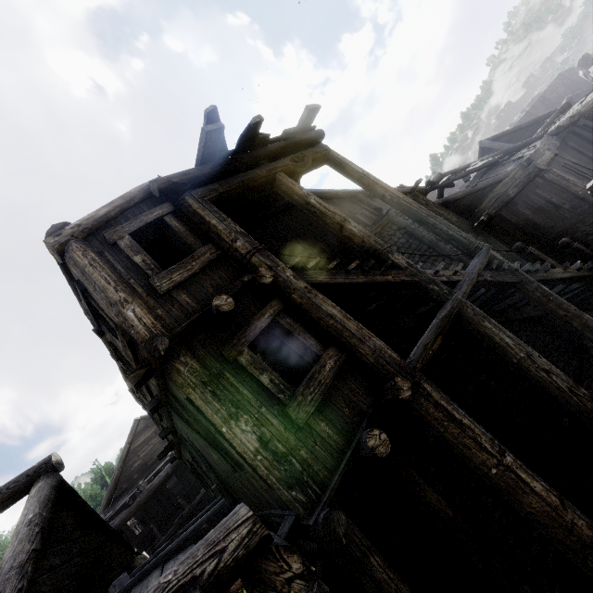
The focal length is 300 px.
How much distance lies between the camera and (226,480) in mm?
5895

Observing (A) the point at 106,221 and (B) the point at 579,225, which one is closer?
(A) the point at 106,221

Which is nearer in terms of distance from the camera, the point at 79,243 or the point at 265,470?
the point at 265,470

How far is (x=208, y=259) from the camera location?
5.15m

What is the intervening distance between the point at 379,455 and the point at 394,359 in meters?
1.54

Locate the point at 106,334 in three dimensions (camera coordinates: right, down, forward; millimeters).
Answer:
(-4387, 886, 6832)

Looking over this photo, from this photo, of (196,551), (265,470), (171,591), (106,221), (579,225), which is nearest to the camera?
(171,591)

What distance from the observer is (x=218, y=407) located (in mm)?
3756

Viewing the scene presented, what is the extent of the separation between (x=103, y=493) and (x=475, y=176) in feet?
136

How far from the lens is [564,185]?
38.3 feet

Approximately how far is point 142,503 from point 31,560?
13955mm

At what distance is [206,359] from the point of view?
4164 mm

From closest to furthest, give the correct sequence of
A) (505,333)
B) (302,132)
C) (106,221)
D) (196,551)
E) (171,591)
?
(171,591) < (196,551) < (106,221) < (505,333) < (302,132)

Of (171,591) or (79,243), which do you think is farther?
(79,243)

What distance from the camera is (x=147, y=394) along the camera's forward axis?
7012 millimetres

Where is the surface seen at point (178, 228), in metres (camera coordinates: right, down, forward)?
(-2.15, -1.24, 5.39)

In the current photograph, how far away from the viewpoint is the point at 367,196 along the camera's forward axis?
11555 millimetres

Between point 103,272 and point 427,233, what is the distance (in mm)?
10492

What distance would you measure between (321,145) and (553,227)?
1123 centimetres

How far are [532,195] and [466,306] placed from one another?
1048 cm

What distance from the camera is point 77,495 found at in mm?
6543

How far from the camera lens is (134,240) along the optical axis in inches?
206

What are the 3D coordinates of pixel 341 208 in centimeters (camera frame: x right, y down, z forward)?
(163, -321, 1074)
